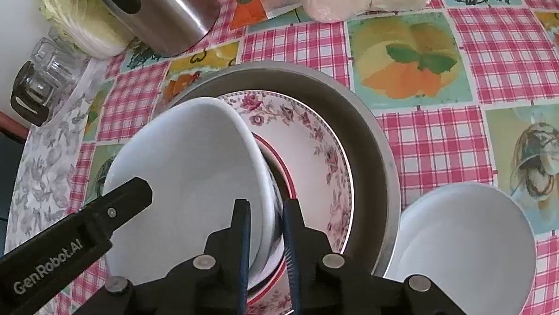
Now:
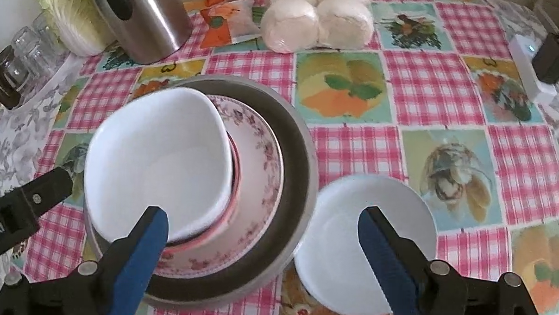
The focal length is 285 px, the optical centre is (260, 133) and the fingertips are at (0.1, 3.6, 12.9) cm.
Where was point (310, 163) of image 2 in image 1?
[388, 175]
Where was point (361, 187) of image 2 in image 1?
[448, 200]
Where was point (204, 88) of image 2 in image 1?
[241, 82]
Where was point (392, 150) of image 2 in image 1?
[477, 136]
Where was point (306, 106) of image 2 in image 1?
[369, 87]
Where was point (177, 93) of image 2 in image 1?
[197, 105]
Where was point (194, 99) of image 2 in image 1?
[217, 112]
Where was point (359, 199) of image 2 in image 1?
[447, 213]
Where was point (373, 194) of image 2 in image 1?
[462, 207]
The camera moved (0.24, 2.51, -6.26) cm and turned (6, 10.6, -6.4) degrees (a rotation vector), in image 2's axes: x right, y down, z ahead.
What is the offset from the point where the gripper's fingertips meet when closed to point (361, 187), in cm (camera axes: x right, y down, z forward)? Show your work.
In image 1: (448, 200)
Lens distortion: too large to triangulate
Estimated depth: about 22.3 cm
Right of the camera: about 8.4 cm
Down from the camera: about 4.4 cm
From the fingertips = (right, down, depth) - fingertips = (8.4, 4.4, 22.3) - (0.1, 3.6, 12.9) = (8.3, 0.8, 9.4) cm
Would the fingertips close on that exact spot? no
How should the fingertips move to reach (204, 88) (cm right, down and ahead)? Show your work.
In image 1: (241, 82)
Lens distortion: small
Without the rotation = (241, 82) rotated by (-6, -10.6, 6.4) degrees = (192, 107)
Shift in y = 107 - 88 = 19 px
Pixels from centre = 107 - 133 = -26 px
Depth = (focal length * move down - pixels from centre * move ahead) / shift = (285 * 2.51 - (-26) * (-6.26)) / 19 = (715.35 - 162.76) / 19 = 552.59 / 19 = 29.1 cm
Right of the camera: about -5.9 cm
Down from the camera: about -4.7 cm
From the fingertips = (right, down, depth) - fingertips = (-5.9, -4.7, 29.1) - (0.1, 3.6, 12.9) = (-6.0, -8.3, 16.2) cm
Would the fingertips close on that exact spot? no
